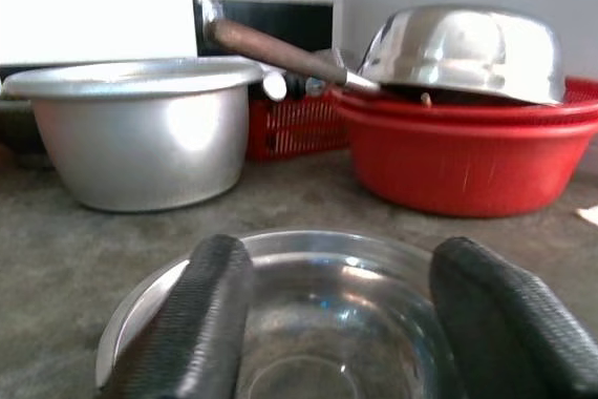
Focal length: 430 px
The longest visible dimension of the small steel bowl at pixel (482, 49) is 16.8 centimeters.
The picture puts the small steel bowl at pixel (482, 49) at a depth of 35.9 centimeters.
